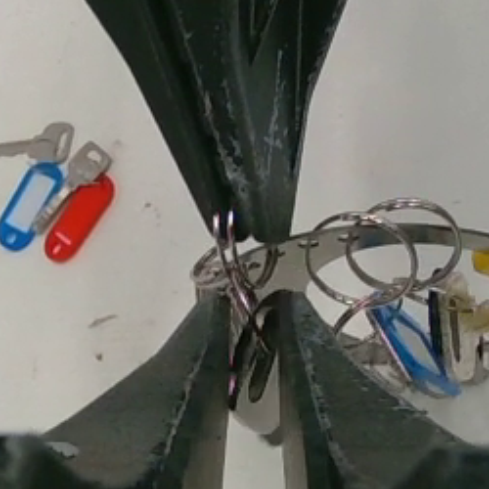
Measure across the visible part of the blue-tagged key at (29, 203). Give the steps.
True size: about 4.8 cm
Edges: (6, 248), (50, 163)
Size in pixels = sqrt((50 - 6)^2 + (248 - 163)^2) = 96 px
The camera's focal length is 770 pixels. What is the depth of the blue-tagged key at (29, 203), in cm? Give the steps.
Distance = focal length * true size / size in pixels = 770 * 4.8 / 96 = 38.5 cm
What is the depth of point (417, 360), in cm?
17.3
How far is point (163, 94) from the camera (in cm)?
12.7
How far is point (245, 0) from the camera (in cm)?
12.5
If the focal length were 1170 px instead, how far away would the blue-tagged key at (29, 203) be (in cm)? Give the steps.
Distance = focal length * true size / size in pixels = 1170 * 4.8 / 96 = 58.5 cm
